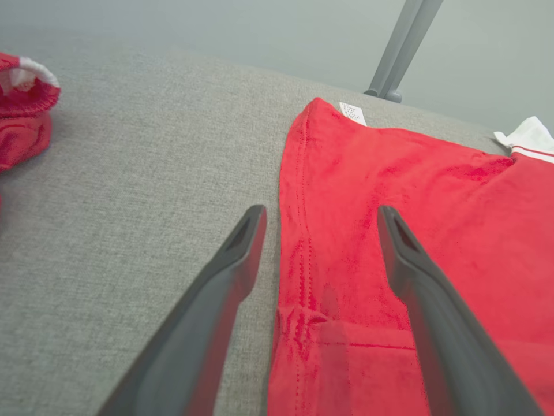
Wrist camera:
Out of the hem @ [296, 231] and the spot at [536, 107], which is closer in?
the hem @ [296, 231]

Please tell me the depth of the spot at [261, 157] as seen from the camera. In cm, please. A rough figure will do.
21 centimetres

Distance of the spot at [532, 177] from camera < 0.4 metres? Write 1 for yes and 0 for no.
1

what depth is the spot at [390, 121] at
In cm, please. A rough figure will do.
29 centimetres

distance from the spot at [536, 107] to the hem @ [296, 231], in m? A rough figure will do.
0.80 metres

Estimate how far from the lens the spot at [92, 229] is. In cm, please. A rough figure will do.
16 centimetres

